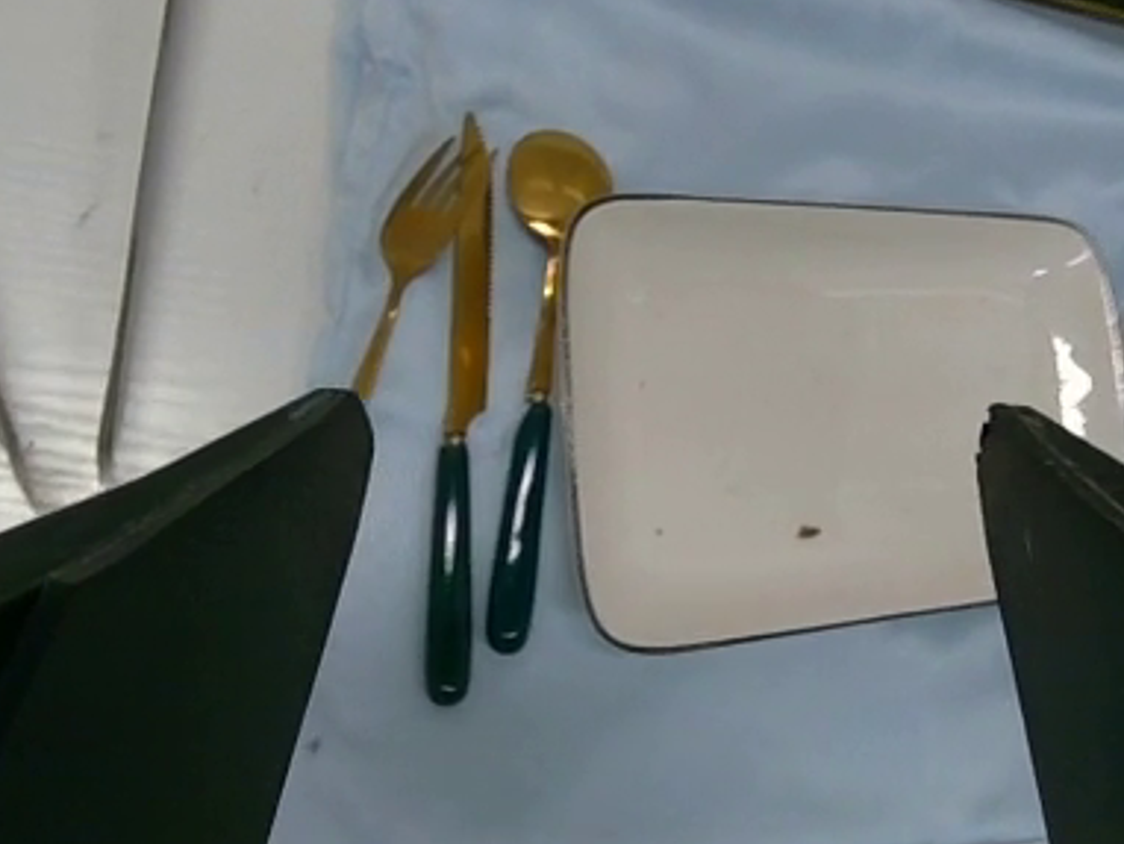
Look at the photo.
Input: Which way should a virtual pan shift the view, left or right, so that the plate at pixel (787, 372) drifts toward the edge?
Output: Left
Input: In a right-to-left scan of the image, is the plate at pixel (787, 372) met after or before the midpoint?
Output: Before
